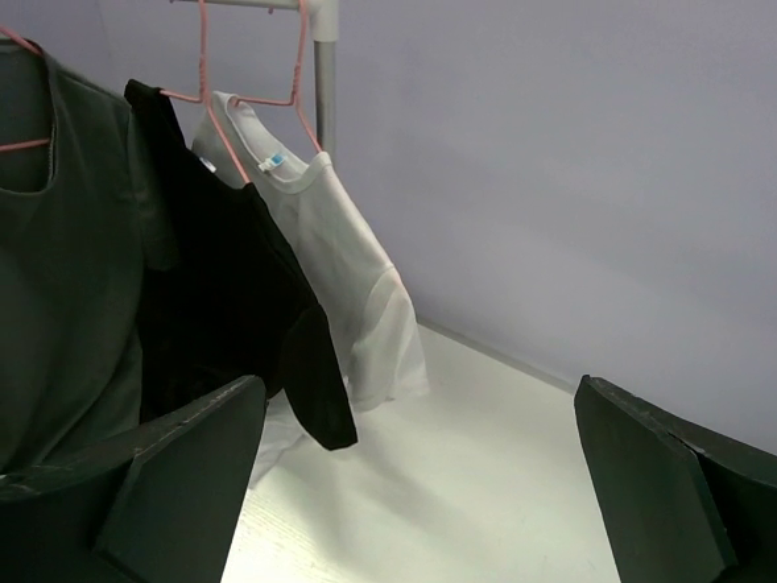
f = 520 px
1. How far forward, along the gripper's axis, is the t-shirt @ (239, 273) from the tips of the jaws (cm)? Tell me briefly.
Depth-wise, along the approach, the t-shirt @ (239, 273) lies in front of the fingers by 30.6 centimetres.
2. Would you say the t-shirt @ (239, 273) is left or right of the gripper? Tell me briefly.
To line up with the t-shirt @ (239, 273), the gripper must shift left.
